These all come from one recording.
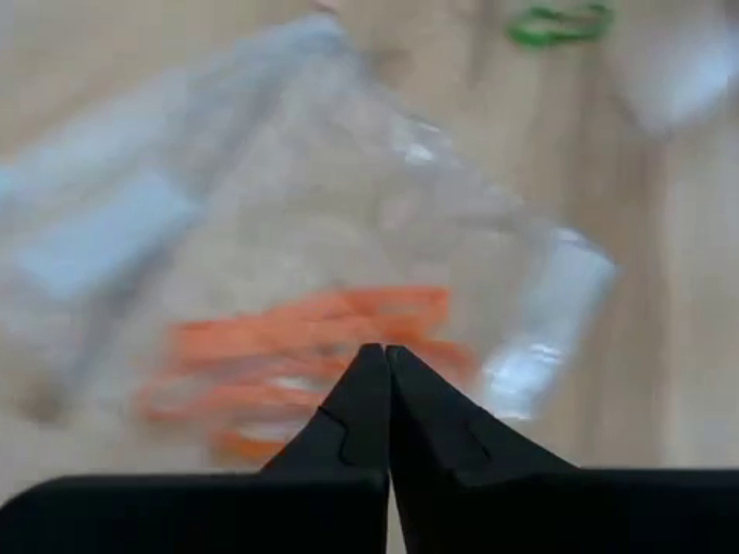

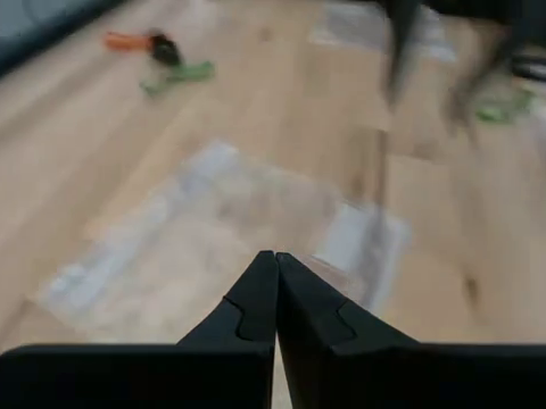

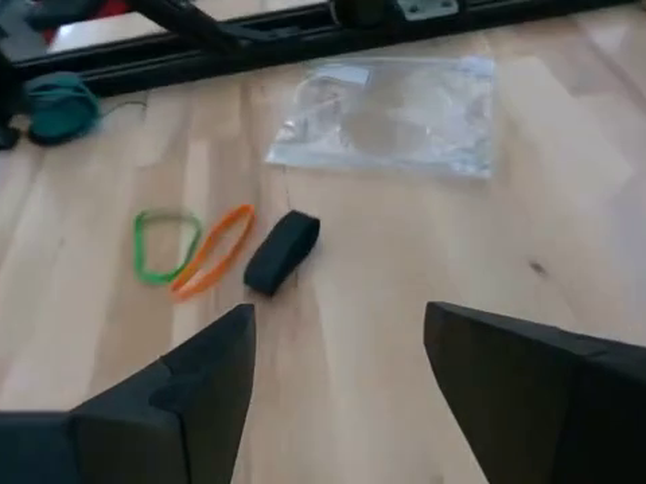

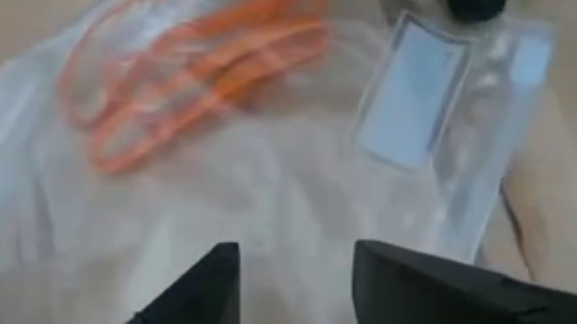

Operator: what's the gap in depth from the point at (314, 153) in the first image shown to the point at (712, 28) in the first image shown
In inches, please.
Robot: 6.9 inches
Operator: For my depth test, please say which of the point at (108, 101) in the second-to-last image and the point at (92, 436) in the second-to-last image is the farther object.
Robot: the point at (108, 101) in the second-to-last image
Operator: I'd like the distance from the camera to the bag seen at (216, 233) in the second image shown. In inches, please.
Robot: 8.9 inches
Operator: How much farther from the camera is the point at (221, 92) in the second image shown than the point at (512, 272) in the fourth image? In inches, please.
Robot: 6.9 inches
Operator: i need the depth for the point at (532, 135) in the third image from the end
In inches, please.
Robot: 13.3 inches
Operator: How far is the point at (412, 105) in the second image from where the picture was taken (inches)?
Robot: 14.2 inches
